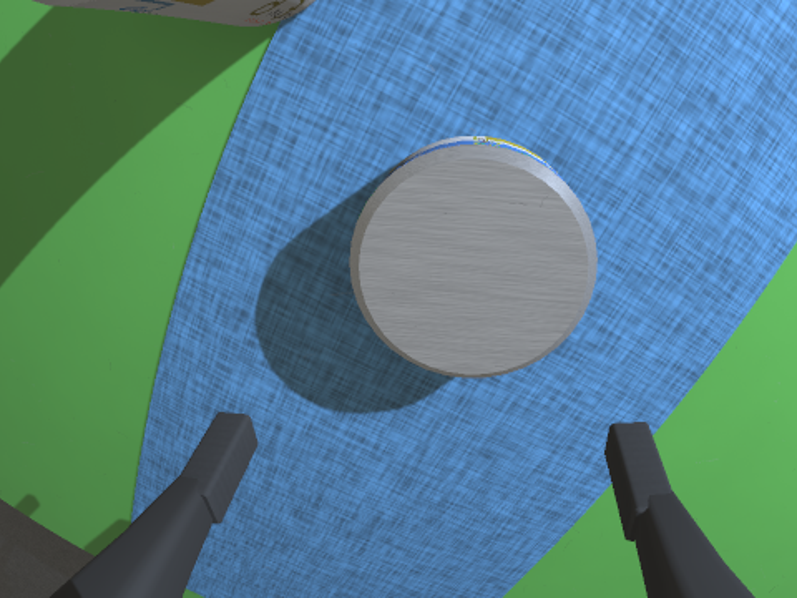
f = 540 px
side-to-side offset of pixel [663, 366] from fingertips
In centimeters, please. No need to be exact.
9 cm to the right.
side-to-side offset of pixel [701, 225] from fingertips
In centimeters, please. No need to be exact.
10 cm to the right.
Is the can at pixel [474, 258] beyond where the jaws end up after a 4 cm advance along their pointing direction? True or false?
True.
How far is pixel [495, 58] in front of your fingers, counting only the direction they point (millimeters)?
133 mm.
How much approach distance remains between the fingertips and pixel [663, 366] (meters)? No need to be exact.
0.13 m.
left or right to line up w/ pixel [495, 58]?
Right.
